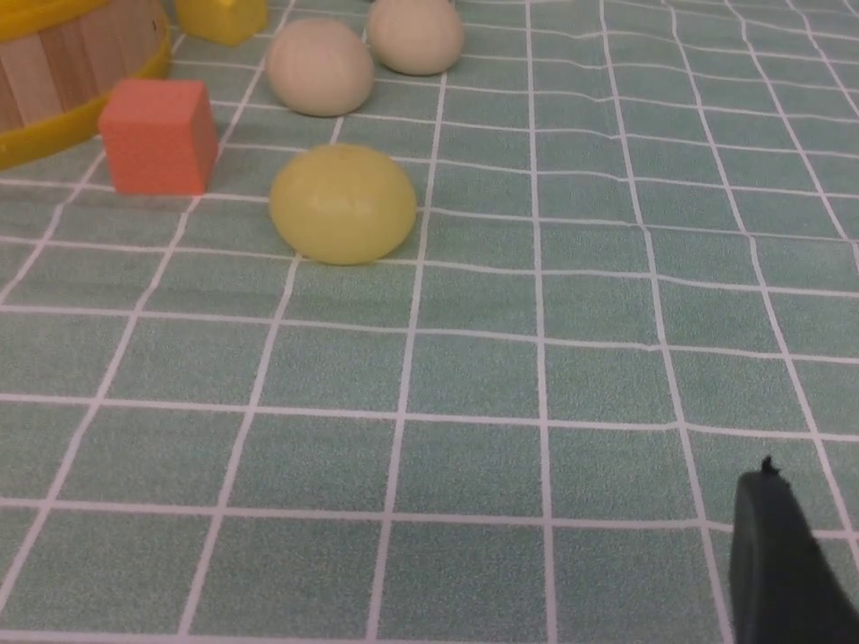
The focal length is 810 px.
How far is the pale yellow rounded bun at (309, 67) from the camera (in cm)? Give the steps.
Physical size ~ 5.2 cm
Endpoints: (265, 67), (373, 67)
Apparent size = 373 - 265 = 108 px
Depth = focal length * physical size / apparent size = 810 * 5.2 / 108 = 39.0 cm
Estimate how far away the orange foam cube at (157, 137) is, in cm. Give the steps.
Physical size ~ 4.8 cm
Endpoints: (157, 194), (159, 79)
Apparent size = sqrt((159 - 157)**2 + (194 - 79)**2) = 115 px
Depth = focal length * physical size / apparent size = 810 * 4.8 / 115 = 33.8 cm
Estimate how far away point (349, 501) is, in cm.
24.4
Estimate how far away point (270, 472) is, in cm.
25.0
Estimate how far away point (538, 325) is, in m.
0.308
